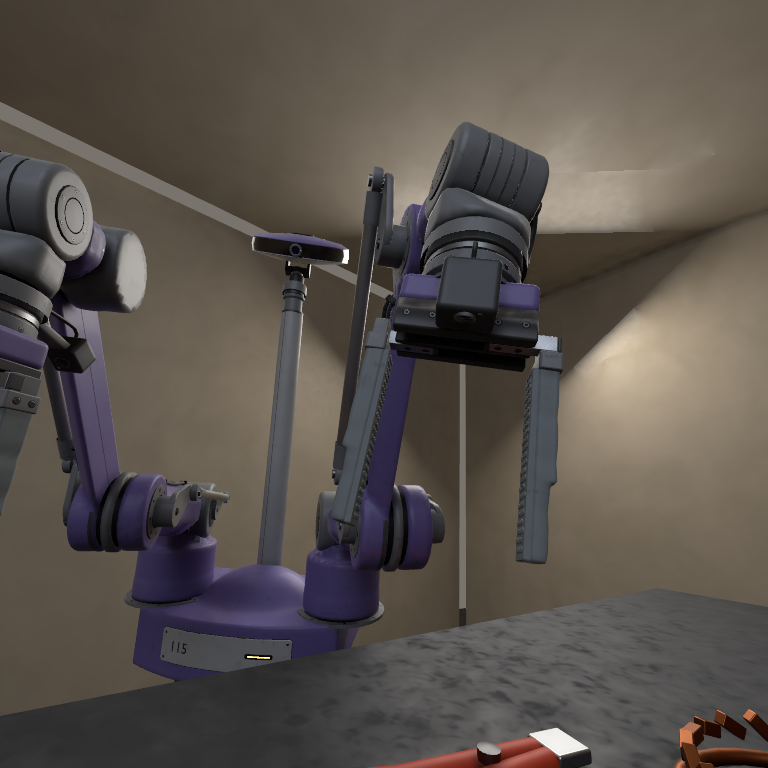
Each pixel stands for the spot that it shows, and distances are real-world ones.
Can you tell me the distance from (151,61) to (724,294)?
327.9cm

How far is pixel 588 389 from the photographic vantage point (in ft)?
9.422

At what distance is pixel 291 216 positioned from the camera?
260.4 cm

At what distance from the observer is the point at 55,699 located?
5.887ft

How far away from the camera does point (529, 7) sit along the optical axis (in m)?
1.458

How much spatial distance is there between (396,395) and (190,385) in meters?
2.370

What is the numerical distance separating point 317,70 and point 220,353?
5.463 ft

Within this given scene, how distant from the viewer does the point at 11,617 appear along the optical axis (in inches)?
69.26

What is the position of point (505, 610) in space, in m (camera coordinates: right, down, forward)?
(0.926, 1.727, 2.970)

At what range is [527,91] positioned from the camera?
174.7 centimetres

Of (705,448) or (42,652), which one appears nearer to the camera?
(42,652)

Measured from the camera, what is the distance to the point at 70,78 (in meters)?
1.815

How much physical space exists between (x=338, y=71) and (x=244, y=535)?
2.535 m

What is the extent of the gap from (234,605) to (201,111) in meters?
2.226

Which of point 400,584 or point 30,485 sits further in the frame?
point 400,584

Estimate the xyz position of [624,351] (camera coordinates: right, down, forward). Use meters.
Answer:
(1.689, -0.228, 2.737)

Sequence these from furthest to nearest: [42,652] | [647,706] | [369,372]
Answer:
[42,652] > [647,706] > [369,372]

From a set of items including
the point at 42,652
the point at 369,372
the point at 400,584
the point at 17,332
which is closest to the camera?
the point at 369,372

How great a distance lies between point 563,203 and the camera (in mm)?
2354

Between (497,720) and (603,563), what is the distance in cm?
259.2

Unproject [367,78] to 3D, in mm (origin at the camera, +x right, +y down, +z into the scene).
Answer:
(-73, -1360, 1735)

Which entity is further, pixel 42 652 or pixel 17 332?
pixel 42 652

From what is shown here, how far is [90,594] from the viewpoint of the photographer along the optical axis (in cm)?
194.2
